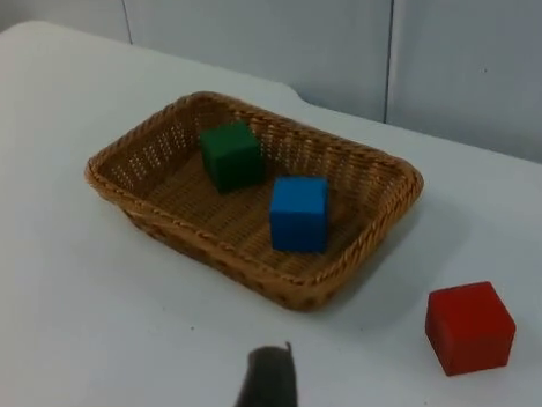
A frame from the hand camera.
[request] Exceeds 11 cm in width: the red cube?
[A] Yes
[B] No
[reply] B
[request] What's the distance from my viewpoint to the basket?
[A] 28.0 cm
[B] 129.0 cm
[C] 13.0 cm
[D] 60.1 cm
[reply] D
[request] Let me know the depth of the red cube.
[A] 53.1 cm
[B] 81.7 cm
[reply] A
